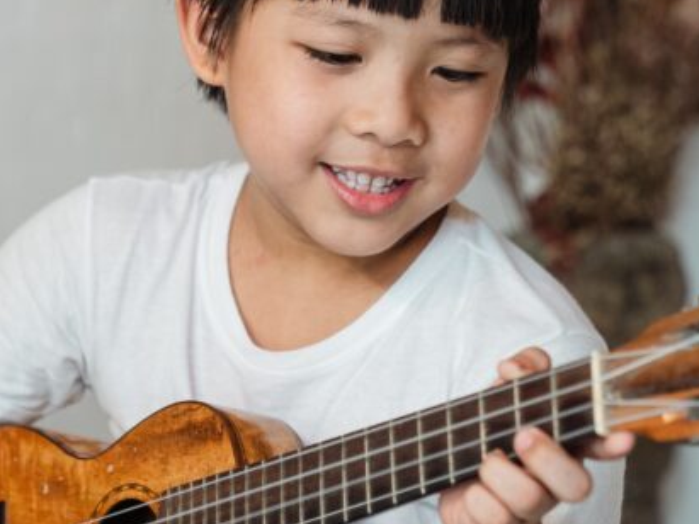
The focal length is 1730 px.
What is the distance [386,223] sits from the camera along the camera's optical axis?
3.88 ft

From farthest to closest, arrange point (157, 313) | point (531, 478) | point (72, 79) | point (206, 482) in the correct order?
point (72, 79) > point (157, 313) > point (206, 482) > point (531, 478)

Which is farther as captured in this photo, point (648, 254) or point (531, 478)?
point (648, 254)

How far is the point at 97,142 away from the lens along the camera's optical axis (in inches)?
78.4

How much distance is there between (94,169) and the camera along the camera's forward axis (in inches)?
78.5

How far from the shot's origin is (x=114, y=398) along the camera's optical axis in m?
1.34

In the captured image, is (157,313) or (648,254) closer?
(157,313)

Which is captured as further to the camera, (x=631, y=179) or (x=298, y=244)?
(x=631, y=179)

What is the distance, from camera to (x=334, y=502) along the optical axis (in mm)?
1026

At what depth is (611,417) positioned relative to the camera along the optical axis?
880mm

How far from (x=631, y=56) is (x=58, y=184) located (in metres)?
0.69

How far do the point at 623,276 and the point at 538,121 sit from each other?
28 cm

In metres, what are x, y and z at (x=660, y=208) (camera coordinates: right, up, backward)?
(0.37, 0.06, -2.11)

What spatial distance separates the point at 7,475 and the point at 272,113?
37cm

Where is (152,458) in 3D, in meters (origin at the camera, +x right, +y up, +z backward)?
(-0.14, -0.14, -1.19)

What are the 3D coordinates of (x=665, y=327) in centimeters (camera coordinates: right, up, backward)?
(16, -3, -89)

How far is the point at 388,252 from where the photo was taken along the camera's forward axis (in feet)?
4.17

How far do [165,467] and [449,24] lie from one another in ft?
1.15

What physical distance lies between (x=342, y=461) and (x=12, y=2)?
3.35 ft

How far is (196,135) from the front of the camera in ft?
6.84

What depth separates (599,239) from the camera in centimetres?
208

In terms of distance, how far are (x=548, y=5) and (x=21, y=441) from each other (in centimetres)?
104

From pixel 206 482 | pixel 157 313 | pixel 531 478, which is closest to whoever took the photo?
pixel 531 478
